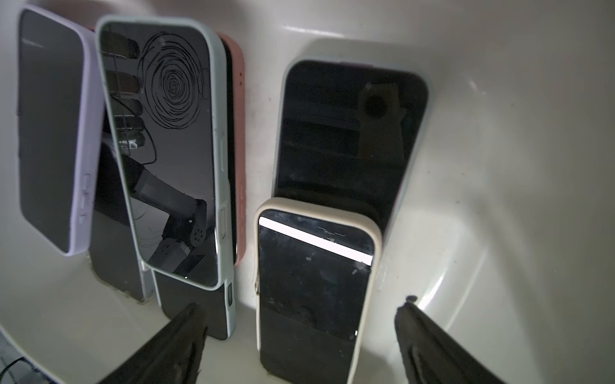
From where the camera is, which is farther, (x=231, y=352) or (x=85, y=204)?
(x=231, y=352)

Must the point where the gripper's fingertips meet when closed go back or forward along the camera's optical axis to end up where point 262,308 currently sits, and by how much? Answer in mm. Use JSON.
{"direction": "forward", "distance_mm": 63}

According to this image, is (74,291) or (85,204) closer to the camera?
(85,204)

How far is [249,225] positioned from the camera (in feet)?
0.545

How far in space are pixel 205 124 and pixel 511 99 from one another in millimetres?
149

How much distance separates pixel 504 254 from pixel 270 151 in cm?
14.6

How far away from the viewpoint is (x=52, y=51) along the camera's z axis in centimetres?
13.3

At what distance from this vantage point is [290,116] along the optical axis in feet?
0.397

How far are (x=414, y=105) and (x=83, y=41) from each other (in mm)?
187

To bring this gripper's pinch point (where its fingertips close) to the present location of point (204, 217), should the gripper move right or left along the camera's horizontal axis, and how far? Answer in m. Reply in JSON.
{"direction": "left", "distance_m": 0.063}

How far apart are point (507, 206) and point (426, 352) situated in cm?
8.5

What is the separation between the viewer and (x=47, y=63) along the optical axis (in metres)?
0.136

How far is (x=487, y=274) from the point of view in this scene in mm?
123

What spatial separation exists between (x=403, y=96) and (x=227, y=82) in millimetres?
90

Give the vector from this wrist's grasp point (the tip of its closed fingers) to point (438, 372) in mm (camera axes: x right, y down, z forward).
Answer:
(45, 5, -24)

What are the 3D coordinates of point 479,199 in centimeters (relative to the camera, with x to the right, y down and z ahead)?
(9.4, 0.4, 11.3)

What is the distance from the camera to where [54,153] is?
151 millimetres

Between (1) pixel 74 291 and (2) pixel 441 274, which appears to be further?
(1) pixel 74 291

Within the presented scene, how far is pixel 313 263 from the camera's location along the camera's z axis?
0.131 meters

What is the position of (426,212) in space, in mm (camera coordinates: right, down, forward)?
(72, 11, 123)

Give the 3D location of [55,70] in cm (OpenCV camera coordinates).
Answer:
(-15.5, -7.2, 13.5)

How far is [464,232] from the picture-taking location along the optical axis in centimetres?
12.0

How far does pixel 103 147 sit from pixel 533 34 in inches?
9.84

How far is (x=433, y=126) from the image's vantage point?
0.359 feet

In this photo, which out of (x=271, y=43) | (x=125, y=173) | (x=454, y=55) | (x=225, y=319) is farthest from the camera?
(x=225, y=319)

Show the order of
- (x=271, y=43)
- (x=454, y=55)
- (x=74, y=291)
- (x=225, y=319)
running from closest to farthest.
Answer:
(x=454, y=55) < (x=271, y=43) < (x=225, y=319) < (x=74, y=291)

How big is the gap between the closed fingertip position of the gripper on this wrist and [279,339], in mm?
88
